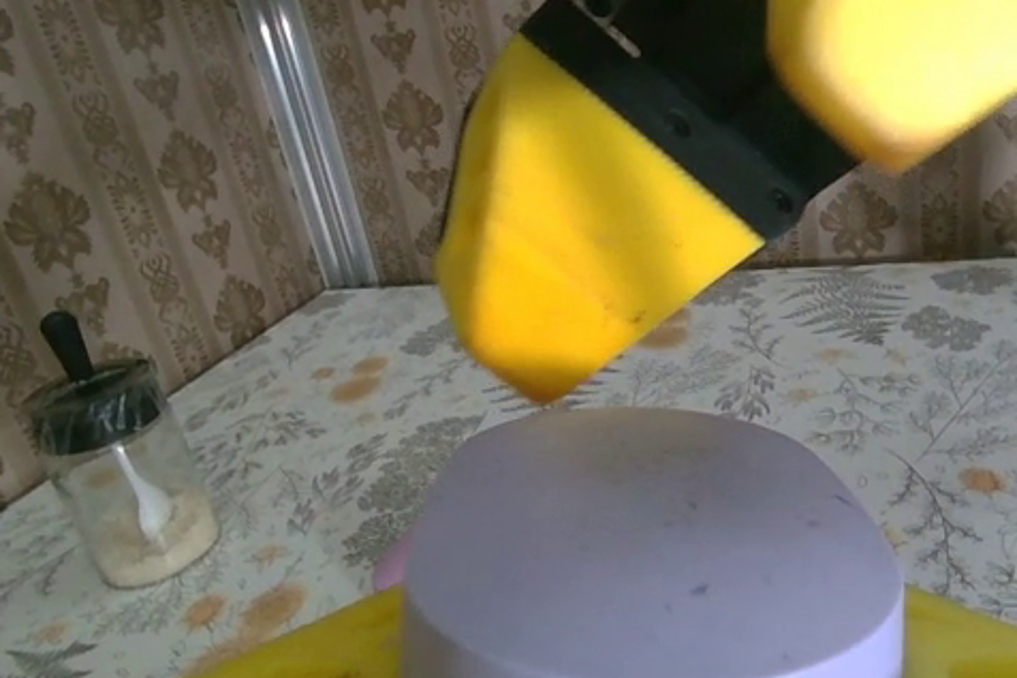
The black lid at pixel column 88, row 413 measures 3.6 centimetres across.
